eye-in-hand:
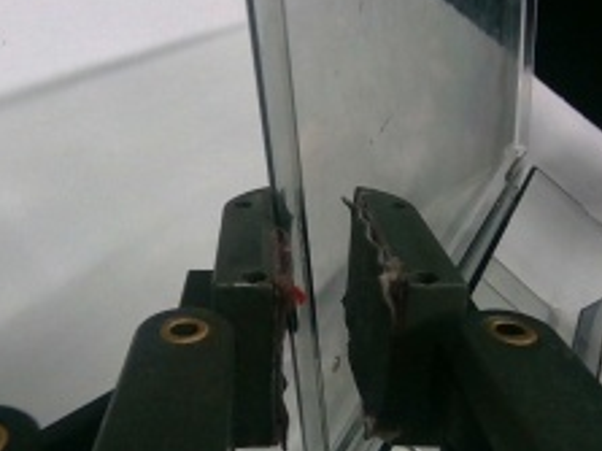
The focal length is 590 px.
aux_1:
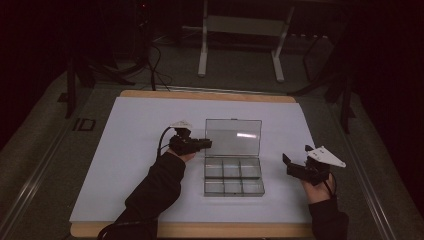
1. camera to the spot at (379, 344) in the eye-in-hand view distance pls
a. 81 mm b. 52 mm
a
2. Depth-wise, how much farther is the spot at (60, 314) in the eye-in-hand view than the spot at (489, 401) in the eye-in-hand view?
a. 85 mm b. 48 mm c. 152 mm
a
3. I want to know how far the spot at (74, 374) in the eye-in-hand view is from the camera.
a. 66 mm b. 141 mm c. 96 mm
b
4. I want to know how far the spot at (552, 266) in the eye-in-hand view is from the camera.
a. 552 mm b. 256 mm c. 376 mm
b
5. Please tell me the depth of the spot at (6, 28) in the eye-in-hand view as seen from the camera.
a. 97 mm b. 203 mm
b
